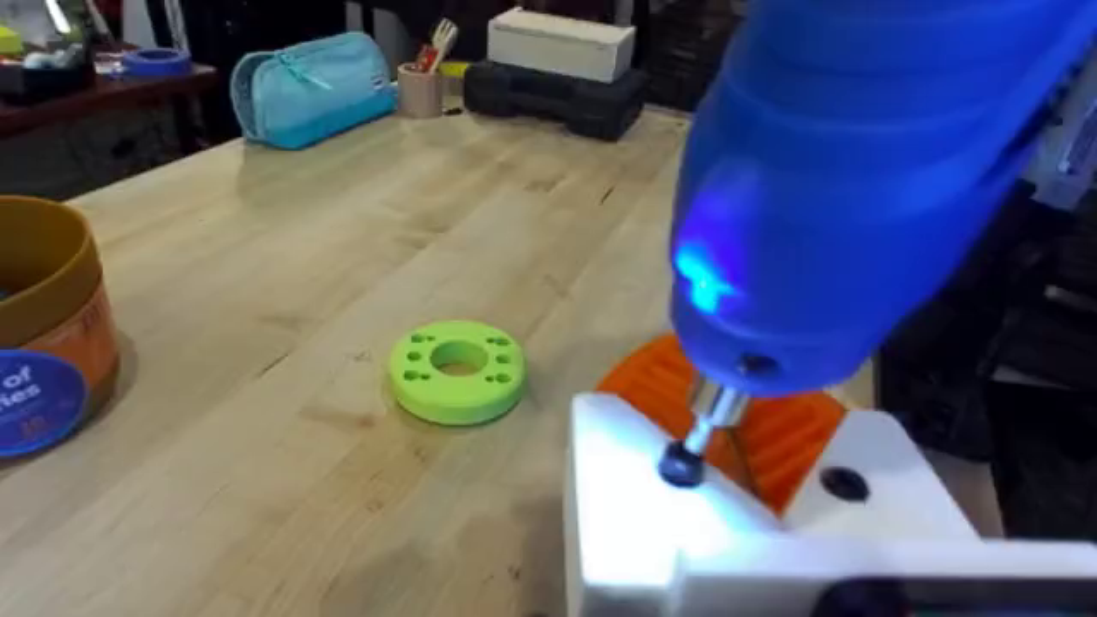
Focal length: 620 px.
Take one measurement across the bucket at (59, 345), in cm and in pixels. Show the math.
Physical size ≈ 14.1 cm
Edges: (59, 204), (59, 439)
Size in pixels = 439 − 204 = 235 px
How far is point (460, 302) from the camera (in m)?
0.497
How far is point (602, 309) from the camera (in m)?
0.507
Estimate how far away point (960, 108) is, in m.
0.076
